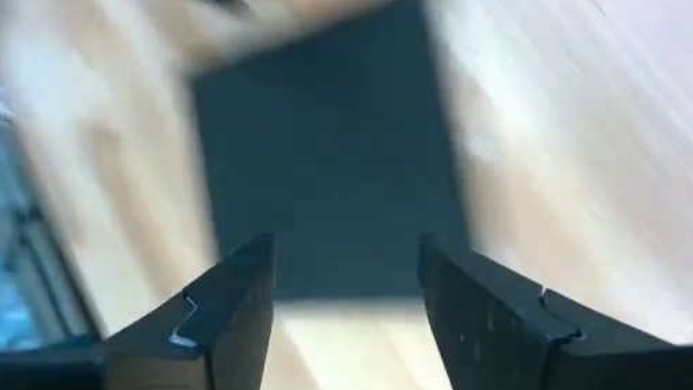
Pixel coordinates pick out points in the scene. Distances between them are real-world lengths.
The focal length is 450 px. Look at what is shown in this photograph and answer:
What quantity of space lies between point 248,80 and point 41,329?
0.261 m

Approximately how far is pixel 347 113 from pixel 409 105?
2.6cm

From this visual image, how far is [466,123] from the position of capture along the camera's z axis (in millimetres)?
162

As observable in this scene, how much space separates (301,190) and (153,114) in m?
0.100

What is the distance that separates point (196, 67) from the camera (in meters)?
0.216

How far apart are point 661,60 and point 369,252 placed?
11.5cm

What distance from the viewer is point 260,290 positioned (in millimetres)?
84

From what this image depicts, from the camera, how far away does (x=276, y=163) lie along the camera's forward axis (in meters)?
0.202

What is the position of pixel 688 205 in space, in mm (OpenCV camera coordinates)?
(99, 3, 137)

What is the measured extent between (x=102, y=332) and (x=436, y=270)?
0.267 metres

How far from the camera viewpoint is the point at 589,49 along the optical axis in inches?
5.60

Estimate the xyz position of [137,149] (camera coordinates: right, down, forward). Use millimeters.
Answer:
(-117, -25, 244)

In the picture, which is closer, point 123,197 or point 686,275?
point 686,275

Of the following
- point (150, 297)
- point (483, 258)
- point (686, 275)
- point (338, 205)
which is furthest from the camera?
point (150, 297)

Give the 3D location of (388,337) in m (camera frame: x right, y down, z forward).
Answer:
(0.017, 0.058, 0.187)

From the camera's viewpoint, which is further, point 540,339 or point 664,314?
point 664,314

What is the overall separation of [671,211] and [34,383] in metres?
0.160

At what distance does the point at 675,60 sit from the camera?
133 mm

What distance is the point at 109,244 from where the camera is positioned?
0.267 m

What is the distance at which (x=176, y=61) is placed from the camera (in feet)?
0.729

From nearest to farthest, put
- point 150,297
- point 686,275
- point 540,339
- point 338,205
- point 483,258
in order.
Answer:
point 540,339 < point 483,258 < point 686,275 < point 338,205 < point 150,297

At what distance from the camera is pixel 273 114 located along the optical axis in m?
0.199
